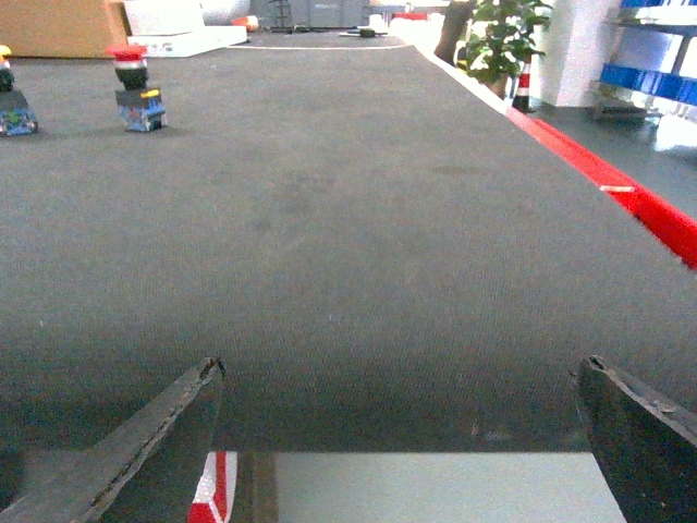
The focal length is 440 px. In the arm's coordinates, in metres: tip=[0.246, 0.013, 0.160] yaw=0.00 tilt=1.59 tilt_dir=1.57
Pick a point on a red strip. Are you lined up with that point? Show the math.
Red strip: pixel (673, 228)
Where the gripper would land if lowered straight down: (386, 498)
Error right in the picture ≈ 0.204 m
Error up in the picture ≈ 0.199 m
Picture right, in the arm's axes = (cos(yaw), sin(yaw)) = (cos(0.00), sin(0.00)) = (1.000, 0.000)
Picture up, in the arm's axes = (-sin(yaw), cos(yaw)) = (0.000, 1.000)
Move = error right × picture right + error up × picture up = 0.204 × (1.000, 0.000) + 0.199 × (0.000, 1.000) = (0.204, 0.199) m
Target = tip + move = (0.246, 0.013) + (0.204, 0.199) = (0.450, 0.212) m
Length of the move = √(0.204² + 0.199²) = 0.285 m
Lined up (within 0.02 m)? 0.285 ≥ 0.02, so no
